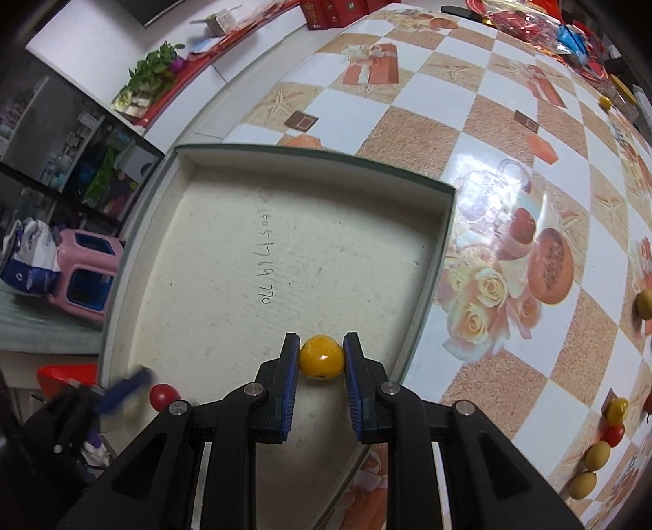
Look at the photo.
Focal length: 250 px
Is it point (404, 80) or point (319, 158) that's farther from the camera? -> point (404, 80)
How much more depth does point (249, 89) have than point (498, 162)? -> 955 millimetres
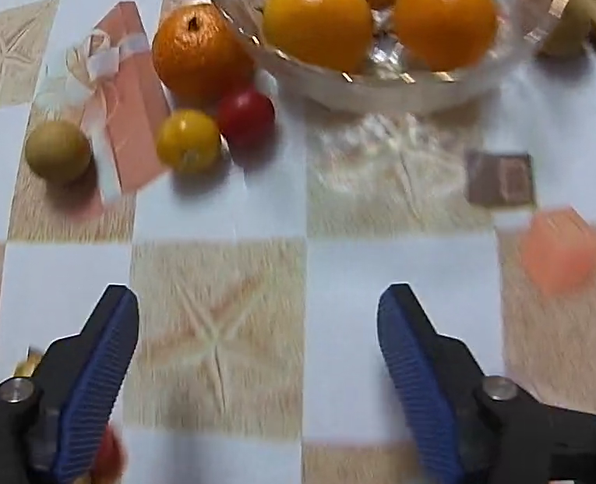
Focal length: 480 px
Is it point (452, 294) or point (412, 318) that's farther from the camera? -> point (452, 294)
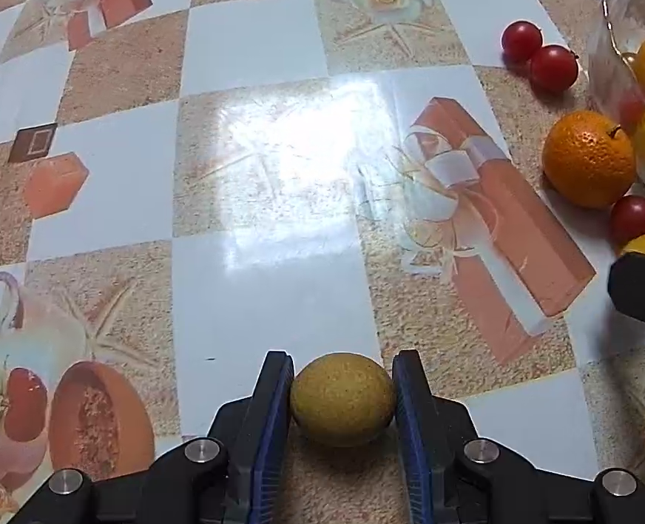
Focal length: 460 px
Is it point (25, 402) or point (451, 426) that's farther from the camera? -> point (25, 402)
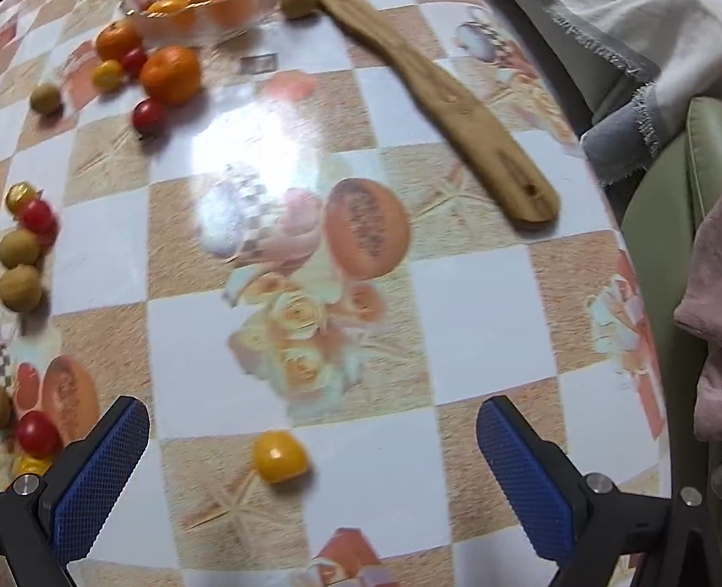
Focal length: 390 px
Is it point (579, 36) or point (9, 366) that's farther from the camera? -> point (579, 36)
